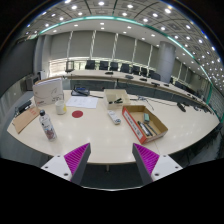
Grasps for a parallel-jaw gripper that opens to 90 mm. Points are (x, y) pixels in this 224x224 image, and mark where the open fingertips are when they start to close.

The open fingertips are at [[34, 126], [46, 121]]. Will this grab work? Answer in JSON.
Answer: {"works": false, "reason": "slips"}

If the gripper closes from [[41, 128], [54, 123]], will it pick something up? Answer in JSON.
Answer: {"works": false, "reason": "misses"}

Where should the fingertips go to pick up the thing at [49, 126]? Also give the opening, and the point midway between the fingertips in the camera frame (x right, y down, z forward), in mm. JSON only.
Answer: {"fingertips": [[38, 119], [49, 112]], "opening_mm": 75, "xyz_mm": [-342, 24, 330]}

